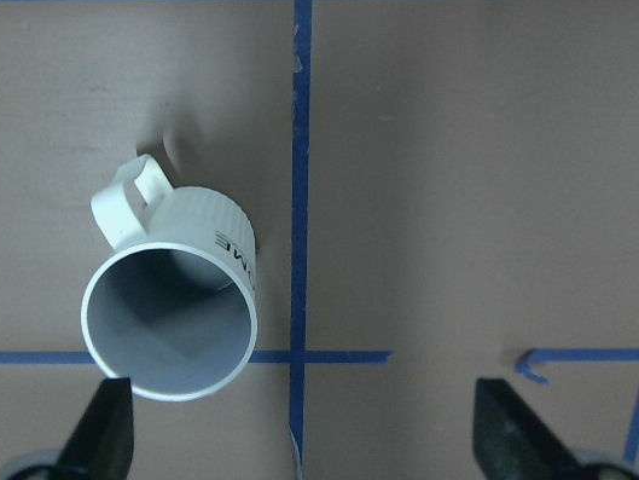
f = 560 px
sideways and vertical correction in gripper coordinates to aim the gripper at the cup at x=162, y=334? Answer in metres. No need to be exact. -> It's 0.06 metres left and 0.04 metres down in the gripper's frame.
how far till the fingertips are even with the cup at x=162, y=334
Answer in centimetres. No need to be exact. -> 15 centimetres.
